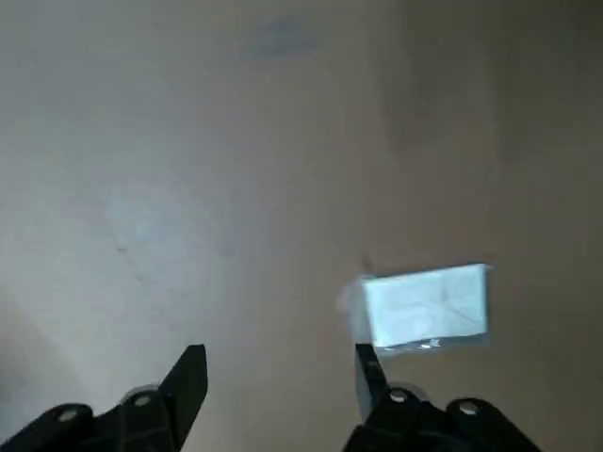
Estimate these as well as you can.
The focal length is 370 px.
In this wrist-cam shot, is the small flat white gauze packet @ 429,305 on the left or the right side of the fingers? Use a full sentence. Horizontally, the small flat white gauze packet @ 429,305 is offset from the gripper to the right.
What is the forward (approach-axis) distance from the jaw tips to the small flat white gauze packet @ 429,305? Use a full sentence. The along-axis distance from the fingertips to the small flat white gauze packet @ 429,305 works out to 13 centimetres.
